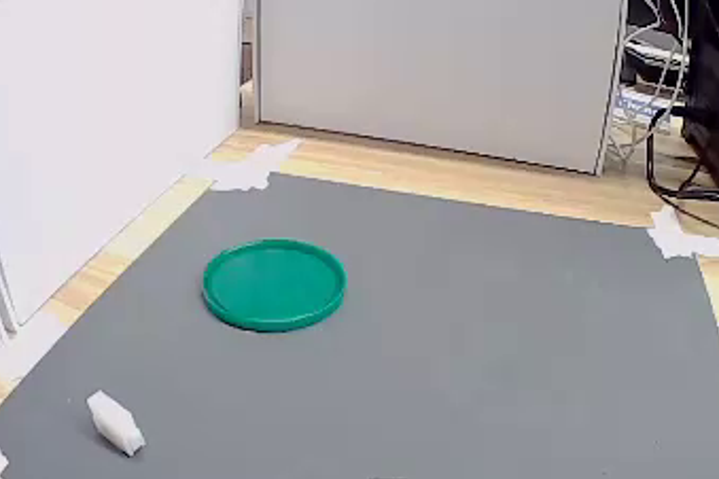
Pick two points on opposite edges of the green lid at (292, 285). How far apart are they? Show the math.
Real span ≈ 8.7 cm
Edge pixels: (202, 285), (346, 285)
Span in pixels = 346 − 202 = 144 px
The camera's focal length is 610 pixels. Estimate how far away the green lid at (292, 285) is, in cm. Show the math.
Depth = focal length × real span / span in pixels = 610 × 8.7 / 144 = 36.9 cm
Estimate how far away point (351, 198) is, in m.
0.468
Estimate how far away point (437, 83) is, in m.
0.528
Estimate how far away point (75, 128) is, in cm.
33.1
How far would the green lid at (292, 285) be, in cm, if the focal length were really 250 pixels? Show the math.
Depth = focal length × real span / span in pixels = 250 × 8.7 / 144 = 15.1 cm
